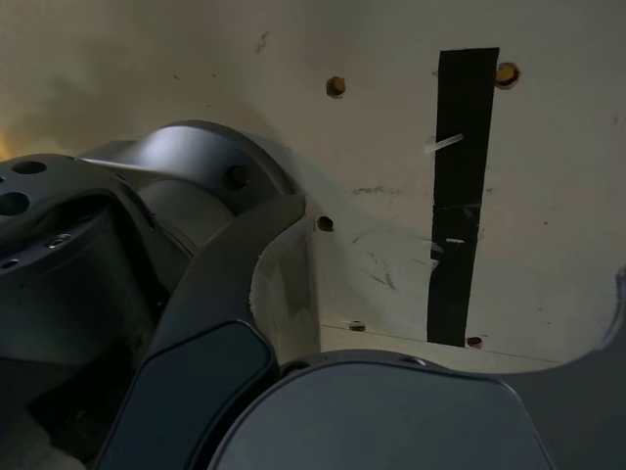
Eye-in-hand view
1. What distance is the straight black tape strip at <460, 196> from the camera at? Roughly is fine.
17 centimeters
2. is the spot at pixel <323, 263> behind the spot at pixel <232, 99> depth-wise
yes
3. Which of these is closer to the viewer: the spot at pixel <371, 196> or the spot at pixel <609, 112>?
the spot at pixel <609, 112>
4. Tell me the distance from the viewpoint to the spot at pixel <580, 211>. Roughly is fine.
16 centimeters
